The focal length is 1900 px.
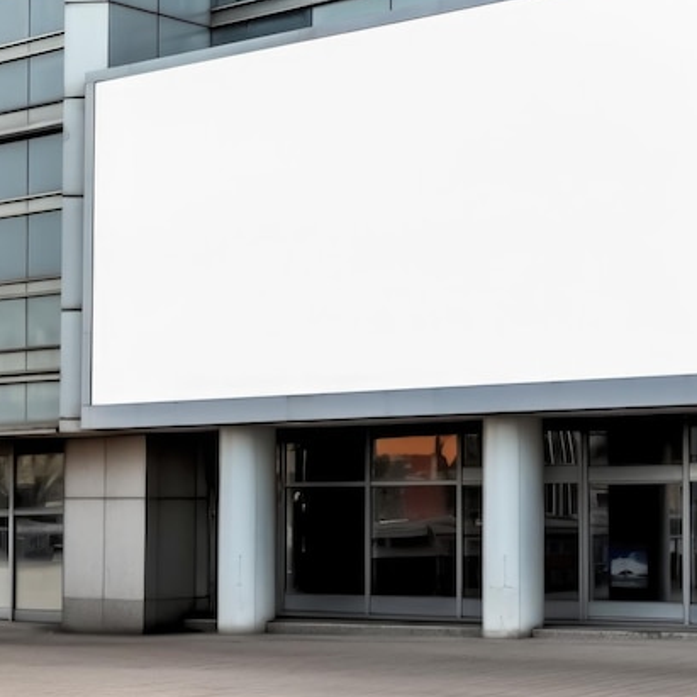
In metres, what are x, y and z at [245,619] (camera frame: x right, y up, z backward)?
(-1.58, -4.13, -29.08)

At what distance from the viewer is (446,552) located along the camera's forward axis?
29858mm

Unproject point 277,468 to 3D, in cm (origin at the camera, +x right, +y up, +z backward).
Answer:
(-119, -201, -3185)

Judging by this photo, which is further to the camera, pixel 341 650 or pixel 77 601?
pixel 77 601

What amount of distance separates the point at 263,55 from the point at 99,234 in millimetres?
4099

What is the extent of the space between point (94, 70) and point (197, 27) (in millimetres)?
2092

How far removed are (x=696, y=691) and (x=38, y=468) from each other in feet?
58.4

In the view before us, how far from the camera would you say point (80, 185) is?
1202 inches

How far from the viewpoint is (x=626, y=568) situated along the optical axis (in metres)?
27.9

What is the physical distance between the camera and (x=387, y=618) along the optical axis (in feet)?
98.3

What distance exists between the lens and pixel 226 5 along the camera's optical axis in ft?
103

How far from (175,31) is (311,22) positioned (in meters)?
2.55

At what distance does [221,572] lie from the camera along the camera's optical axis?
1155 inches

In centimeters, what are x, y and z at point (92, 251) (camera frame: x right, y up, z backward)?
(-408, 154, -3019)

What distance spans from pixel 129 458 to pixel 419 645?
713cm

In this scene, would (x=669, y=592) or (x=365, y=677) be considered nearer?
(x=365, y=677)

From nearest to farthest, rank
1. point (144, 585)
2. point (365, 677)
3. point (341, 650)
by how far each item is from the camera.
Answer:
point (365, 677), point (341, 650), point (144, 585)

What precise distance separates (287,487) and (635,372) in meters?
9.16

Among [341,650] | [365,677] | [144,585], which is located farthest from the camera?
[144,585]

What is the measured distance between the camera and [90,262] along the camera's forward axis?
3019 centimetres

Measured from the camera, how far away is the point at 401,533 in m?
30.4

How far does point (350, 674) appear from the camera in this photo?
2092cm

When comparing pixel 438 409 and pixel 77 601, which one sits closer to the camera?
pixel 438 409
